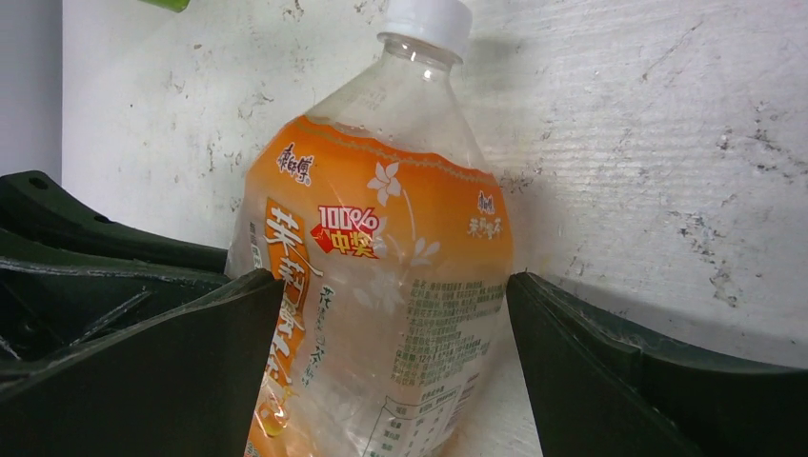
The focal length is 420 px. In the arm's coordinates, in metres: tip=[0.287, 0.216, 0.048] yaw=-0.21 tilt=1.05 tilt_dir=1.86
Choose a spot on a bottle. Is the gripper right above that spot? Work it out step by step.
Bottle: pixel (372, 223)
Going straight down, the gripper lands at: (392, 278)
Offset right in the image ≈ 0.017 m (measured parallel to the ground, though from here the point appears left of the landing spot)
Offset up in the image ≈ 0.020 m
Image right, in the arm's axes = (cos(yaw), sin(yaw)) = (cos(-0.21), sin(-0.21)) = (0.978, -0.208)
Image up, in the arm's axes = (-sin(yaw), cos(yaw)) = (0.208, 0.978)
Move = offset right × image right + offset up × image up = 0.017 × (0.978, -0.208) + 0.020 × (0.208, 0.978) = (0.021, 0.016) m
New position = tip + move = (0.287, 0.216) + (0.021, 0.016) = (0.308, 0.232) m
Length of the move = √(0.021² + 0.016²) = 0.026 m
Lined up (within 0.02 m)? 0.026 ≥ 0.02, so no
